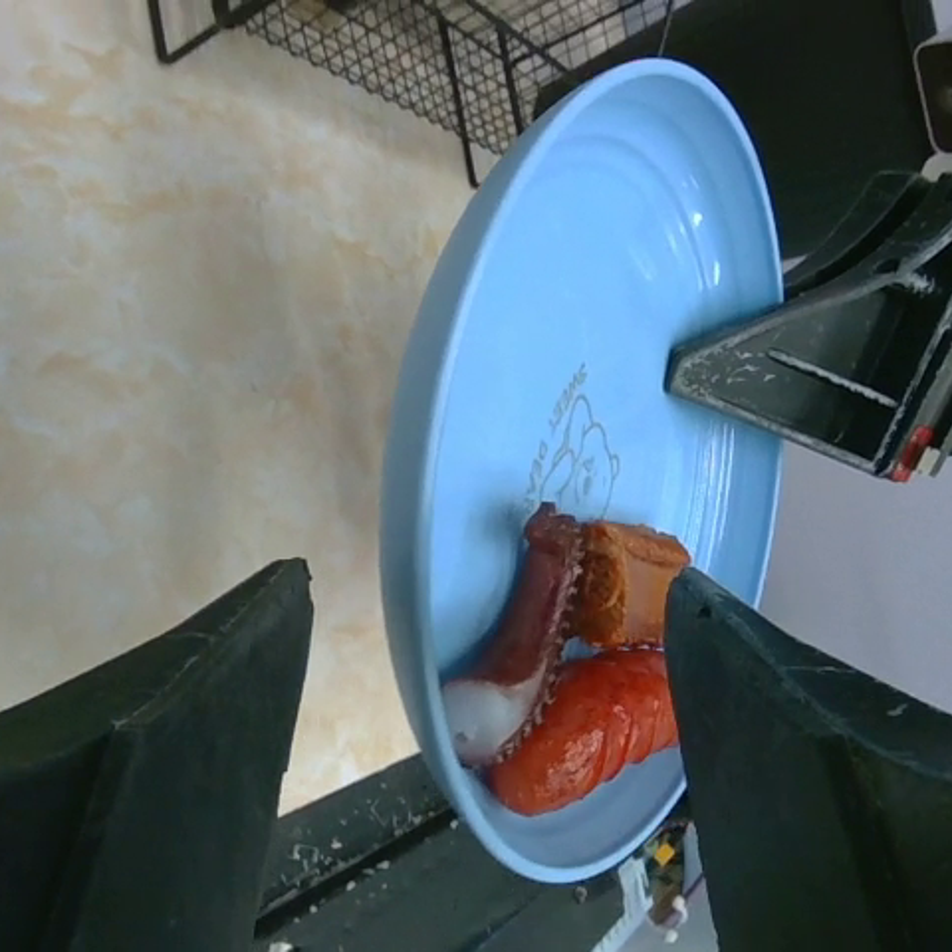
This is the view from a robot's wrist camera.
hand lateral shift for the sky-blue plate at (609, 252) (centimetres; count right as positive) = 3.4
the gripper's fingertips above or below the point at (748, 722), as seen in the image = above
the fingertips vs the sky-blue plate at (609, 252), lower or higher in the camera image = lower
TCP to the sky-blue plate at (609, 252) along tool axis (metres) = 0.110
